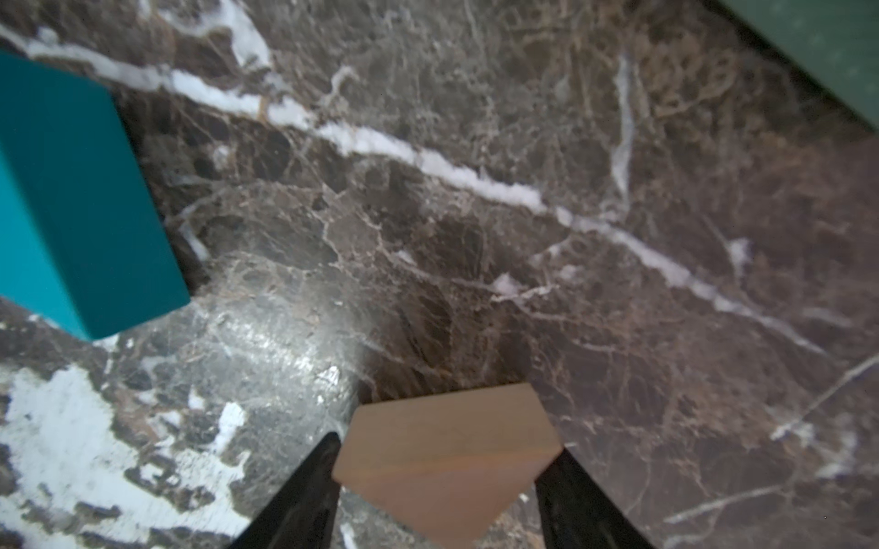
Is the teal rectangular block at (89, 269) on the gripper's right or left side?
left

State the up/down offset of the teal rectangular block at (89, 269) from the gripper's pointing line in the end effector's frame.
up 5.7 cm

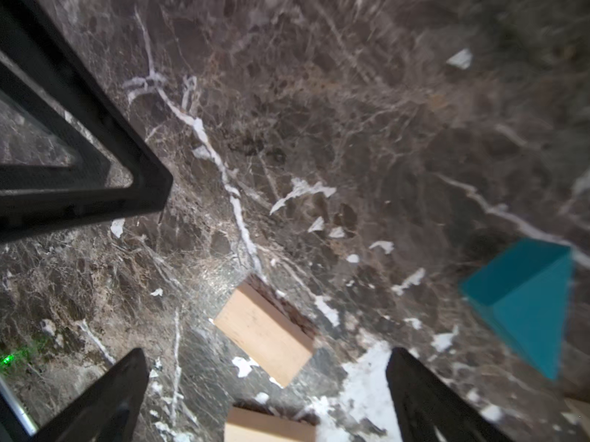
Is the teal block at (516, 292) on the gripper's right or left side?
right

State the up/down offset of the teal block at (516, 292) from the gripper's pointing line in the end effector's frame.
up 1.2 cm

